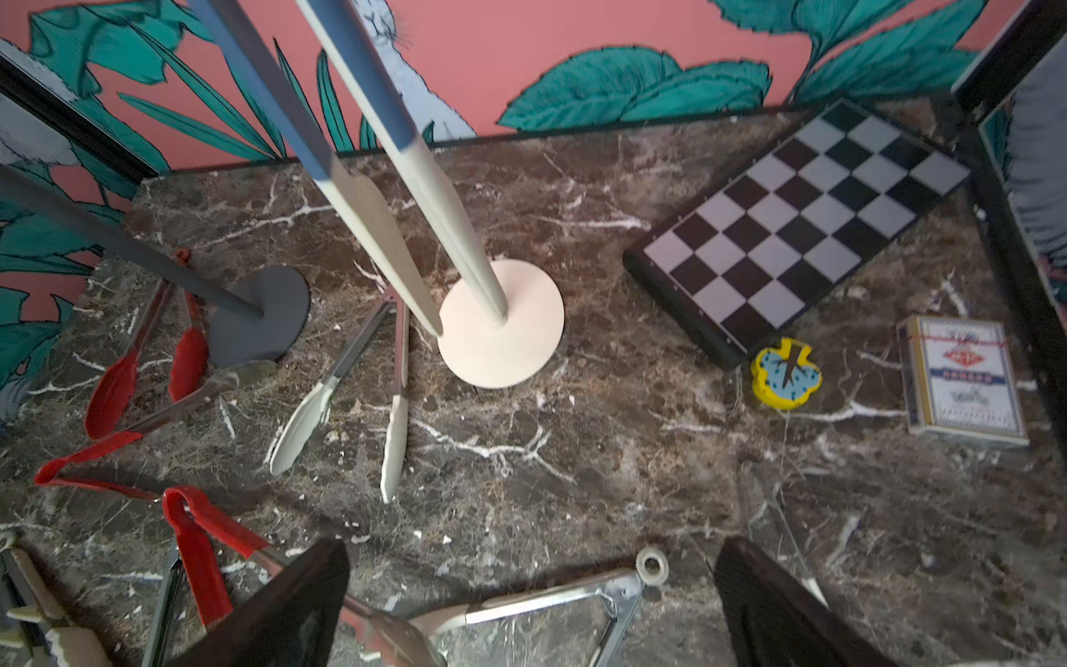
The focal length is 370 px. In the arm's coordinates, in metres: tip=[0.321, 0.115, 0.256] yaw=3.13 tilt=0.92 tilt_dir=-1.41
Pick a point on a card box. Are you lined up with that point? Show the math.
Card box: pixel (959, 380)
Where the gripper would land, going straight down: (591, 539)
Gap right in the picture: about 0.288 m
Gap up in the picture: about 0.106 m
Picture right, in the arm's axes = (cos(yaw), sin(yaw)) = (cos(3.13), sin(3.13)) = (-1.000, 0.012)
Picture up, in the arm's axes = (-sin(yaw), cos(yaw)) = (-0.012, -1.000)
Move = gap right * picture right + gap up * picture up = 0.288 * (-1.000, 0.012) + 0.106 * (-0.012, -1.000) = (-0.289, -0.103) m
Target = tip + move = (0.321, 0.115) + (-0.289, -0.103) = (0.032, 0.012) m
Distance to move = sqrt((-0.289)^2 + (-0.103)^2) = 0.307 m
Lined up (within 0.02 m)? 0.307 >= 0.02, so no
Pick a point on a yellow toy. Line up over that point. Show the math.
Yellow toy: pixel (784, 376)
Where the gripper would land, going straight down: (591, 539)
Gap right in the picture: about 0.170 m
Gap up in the picture: about 0.118 m
Picture right, in the arm's axes = (cos(yaw), sin(yaw)) = (cos(3.13), sin(3.13)) = (-1.000, 0.012)
Picture up, in the arm's axes = (-sin(yaw), cos(yaw)) = (-0.012, -1.000)
Move = gap right * picture right + gap up * picture up = 0.170 * (-1.000, 0.012) + 0.118 * (-0.012, -1.000) = (-0.171, -0.116) m
Target = tip + move = (0.321, 0.115) + (-0.171, -0.116) = (0.150, -0.001) m
Distance to move = sqrt((-0.171)^2 + (-0.116)^2) = 0.207 m
Lined up to begin with (within 0.02 m)? 0.207 >= 0.02, so no
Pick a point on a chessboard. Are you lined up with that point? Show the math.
Chessboard: pixel (798, 219)
Where the gripper would land, going straight down: (591, 539)
Gap right in the picture: about 0.207 m
Gap up in the picture: about 0.251 m
Picture right, in the arm's axes = (cos(yaw), sin(yaw)) = (cos(3.13), sin(3.13)) = (-1.000, 0.012)
Picture up, in the arm's axes = (-sin(yaw), cos(yaw)) = (-0.012, -1.000)
Move = gap right * picture right + gap up * picture up = 0.207 * (-1.000, 0.012) + 0.251 * (-0.012, -1.000) = (-0.210, -0.249) m
Target = tip + move = (0.321, 0.115) + (-0.210, -0.249) = (0.111, -0.134) m
Distance to move = sqrt((-0.210)^2 + (-0.249)^2) = 0.326 m
Lined up (within 0.02 m)? 0.326 >= 0.02, so no
